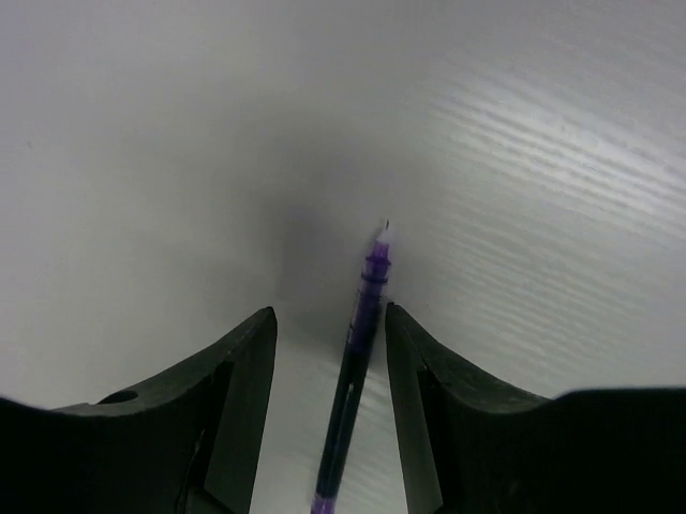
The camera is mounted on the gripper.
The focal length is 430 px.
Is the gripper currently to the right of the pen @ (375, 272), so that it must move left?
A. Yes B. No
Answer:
B.
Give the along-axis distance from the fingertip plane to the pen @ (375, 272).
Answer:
0.4 inches
